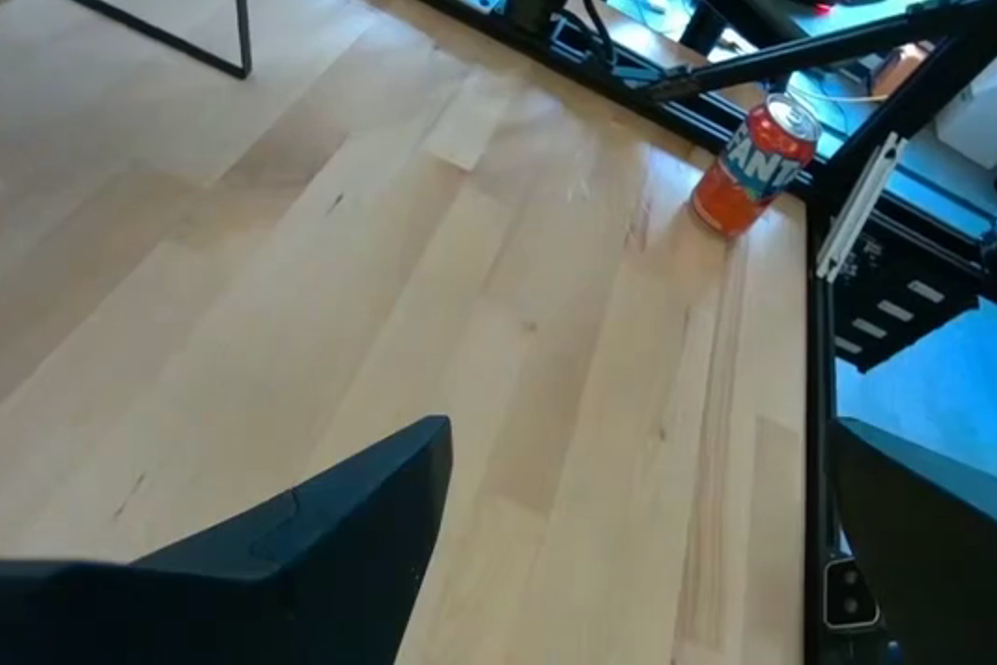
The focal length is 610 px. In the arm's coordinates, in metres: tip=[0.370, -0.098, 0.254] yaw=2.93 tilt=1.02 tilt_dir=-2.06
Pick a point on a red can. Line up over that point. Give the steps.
Red can: at (768, 152)
Spot straight below the gripper: (394, 646)
Offset right in the image ~ 0.218 m
Offset up in the image ~ 0.360 m
Image right, in the arm's axes = (cos(yaw), sin(yaw)) = (cos(2.93), sin(2.93)) = (-0.978, 0.210)
Image up, in the arm's axes = (-sin(yaw), cos(yaw)) = (-0.210, -0.978)
Move = offset right * image right + offset up * image up = 0.218 * (-0.978, 0.210) + 0.360 * (-0.210, -0.978) = (-0.289, -0.306) m
Target = tip + move = (0.370, -0.098) + (-0.289, -0.306) = (0.081, -0.404) m
Distance to move = sqrt((-0.289)**2 + (-0.306)**2) = 0.421 m
Lined up already (within 0.02 m)? 0.421 >= 0.02, so no
